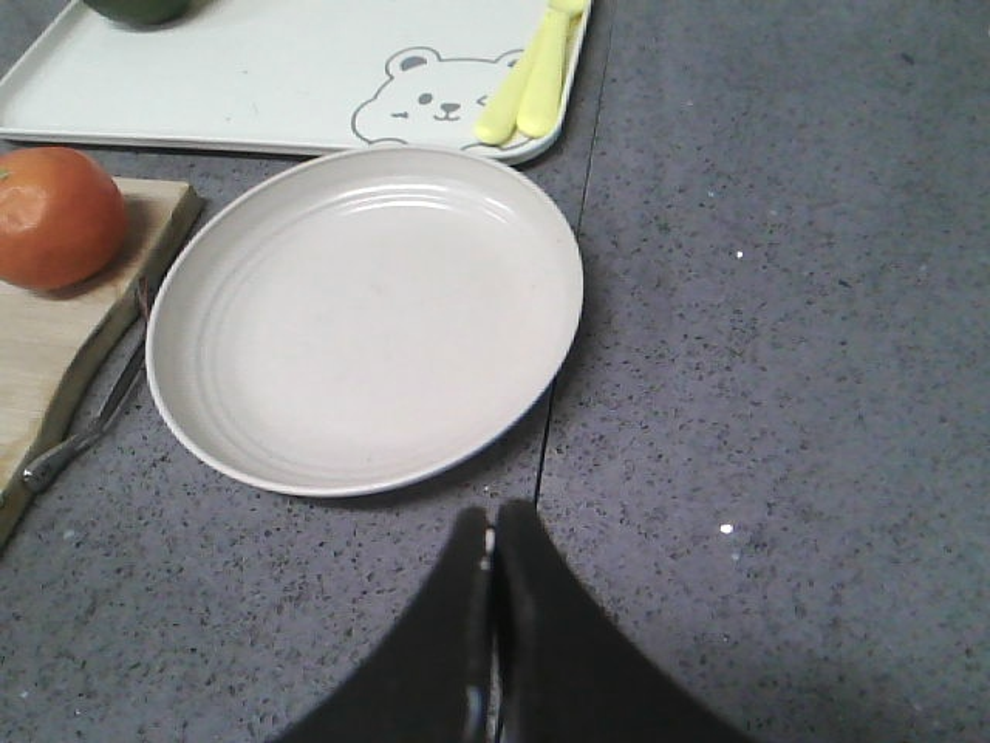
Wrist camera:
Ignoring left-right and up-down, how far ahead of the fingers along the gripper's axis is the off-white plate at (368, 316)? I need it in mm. 244
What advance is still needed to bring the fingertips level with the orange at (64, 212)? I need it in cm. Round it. 26
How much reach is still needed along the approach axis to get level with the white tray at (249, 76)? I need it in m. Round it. 0.42
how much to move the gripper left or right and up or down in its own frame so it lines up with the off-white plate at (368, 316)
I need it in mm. left: 59, then down: 38
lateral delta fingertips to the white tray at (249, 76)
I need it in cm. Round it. left: 15
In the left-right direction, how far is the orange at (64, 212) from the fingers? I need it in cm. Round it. left: 20
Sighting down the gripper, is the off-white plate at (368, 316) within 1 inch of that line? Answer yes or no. no
